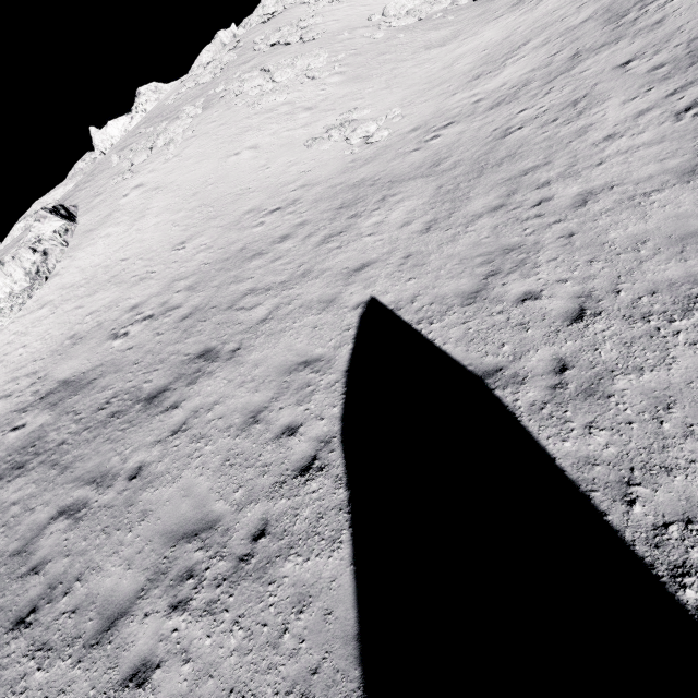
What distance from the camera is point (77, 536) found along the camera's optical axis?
293 inches

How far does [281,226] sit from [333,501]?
12.9 m

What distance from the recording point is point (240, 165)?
21281 mm

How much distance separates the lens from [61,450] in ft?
33.1

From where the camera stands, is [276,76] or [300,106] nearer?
[300,106]

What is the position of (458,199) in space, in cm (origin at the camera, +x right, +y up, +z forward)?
(370, 506, 1177)

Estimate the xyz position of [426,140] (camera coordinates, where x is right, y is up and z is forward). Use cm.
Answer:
(356, 955, 1595)

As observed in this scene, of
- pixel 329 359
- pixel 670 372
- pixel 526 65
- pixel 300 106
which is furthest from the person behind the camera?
pixel 300 106

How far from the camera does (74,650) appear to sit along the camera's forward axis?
558cm

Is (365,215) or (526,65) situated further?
(526,65)

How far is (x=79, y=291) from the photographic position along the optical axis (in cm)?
1912

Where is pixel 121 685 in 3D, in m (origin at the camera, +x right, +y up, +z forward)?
(-3.23, -4.78, 4.95)

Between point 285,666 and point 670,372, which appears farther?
point 670,372

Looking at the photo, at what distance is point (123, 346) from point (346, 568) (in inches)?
496

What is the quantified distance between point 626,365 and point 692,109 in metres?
9.30

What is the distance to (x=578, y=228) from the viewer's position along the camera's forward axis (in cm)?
833

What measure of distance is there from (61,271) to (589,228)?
88.7ft

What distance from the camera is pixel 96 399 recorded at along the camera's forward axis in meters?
11.5

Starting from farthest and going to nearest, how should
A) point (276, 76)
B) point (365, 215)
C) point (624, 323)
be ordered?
point (276, 76)
point (365, 215)
point (624, 323)

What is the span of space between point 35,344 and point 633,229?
23.7 meters

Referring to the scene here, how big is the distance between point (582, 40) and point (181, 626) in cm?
2451

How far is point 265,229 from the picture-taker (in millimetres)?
15922

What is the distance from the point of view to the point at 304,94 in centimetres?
2431
